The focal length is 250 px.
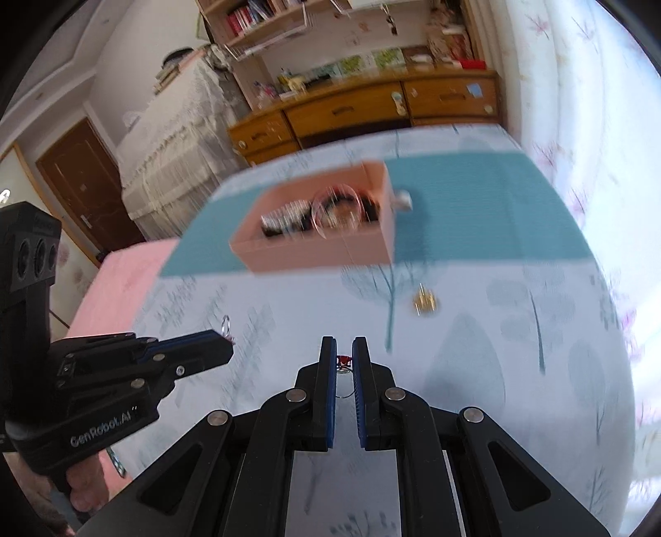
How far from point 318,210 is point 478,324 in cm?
20.2

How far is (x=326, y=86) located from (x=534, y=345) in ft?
3.867

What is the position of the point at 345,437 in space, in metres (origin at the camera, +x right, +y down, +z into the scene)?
(0.003, 0.105, 0.152)

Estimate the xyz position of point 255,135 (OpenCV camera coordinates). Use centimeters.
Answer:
(-39.7, -69.2, 97.8)

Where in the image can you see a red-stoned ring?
(342, 363)

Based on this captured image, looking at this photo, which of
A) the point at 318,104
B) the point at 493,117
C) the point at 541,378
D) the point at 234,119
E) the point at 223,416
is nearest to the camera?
the point at 223,416

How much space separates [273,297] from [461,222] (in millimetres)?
210

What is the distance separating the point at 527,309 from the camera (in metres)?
0.159

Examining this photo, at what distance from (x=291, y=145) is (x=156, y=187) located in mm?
1071

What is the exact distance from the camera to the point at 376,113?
78.0cm

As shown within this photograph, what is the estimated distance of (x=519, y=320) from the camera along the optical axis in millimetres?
157

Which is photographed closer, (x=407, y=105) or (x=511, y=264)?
(x=511, y=264)

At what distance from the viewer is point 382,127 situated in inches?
32.47

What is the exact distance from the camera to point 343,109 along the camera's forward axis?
31.60 inches

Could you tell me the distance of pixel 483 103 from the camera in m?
0.601

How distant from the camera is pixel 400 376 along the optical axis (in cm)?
16.8

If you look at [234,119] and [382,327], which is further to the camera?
[234,119]

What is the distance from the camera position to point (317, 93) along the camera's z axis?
769 mm
